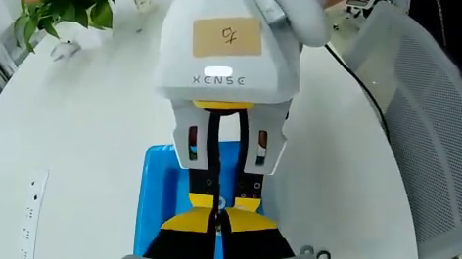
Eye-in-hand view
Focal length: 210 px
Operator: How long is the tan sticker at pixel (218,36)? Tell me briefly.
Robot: It comes to about 0.026 m.
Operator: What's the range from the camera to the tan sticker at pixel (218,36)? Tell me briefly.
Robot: The tan sticker at pixel (218,36) sits about 0.074 m away.
